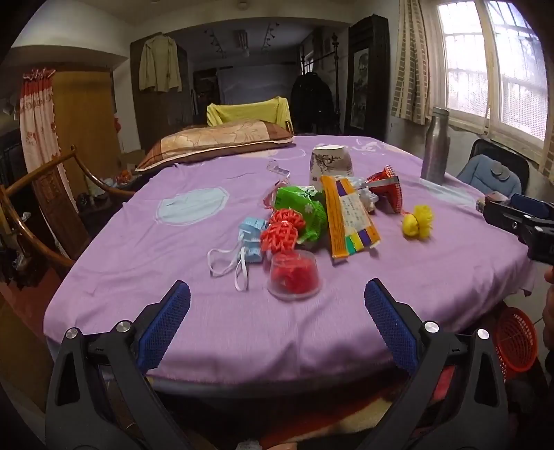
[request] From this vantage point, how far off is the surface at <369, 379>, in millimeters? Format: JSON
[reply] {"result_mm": 157}
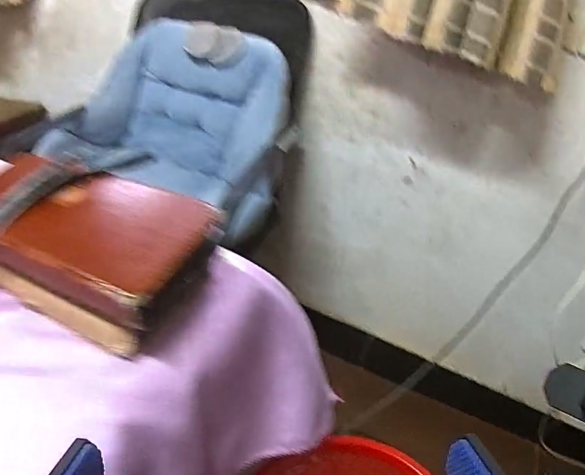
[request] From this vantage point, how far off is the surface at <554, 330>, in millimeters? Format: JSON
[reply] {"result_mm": 966}
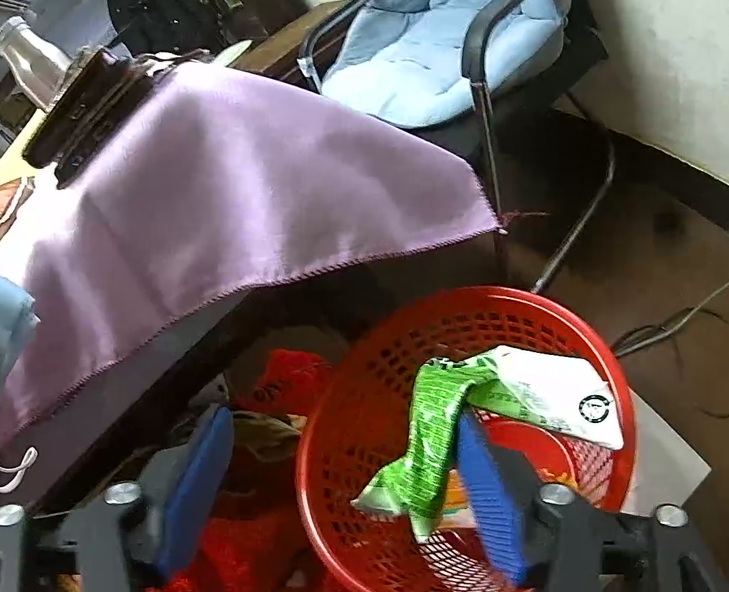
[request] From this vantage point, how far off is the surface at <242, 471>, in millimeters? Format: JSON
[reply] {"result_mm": 414}
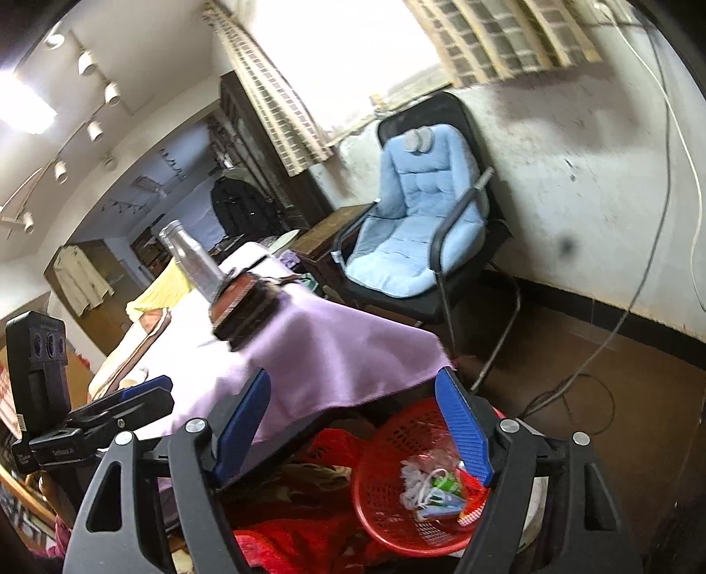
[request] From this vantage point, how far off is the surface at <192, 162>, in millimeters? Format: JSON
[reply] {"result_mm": 3822}
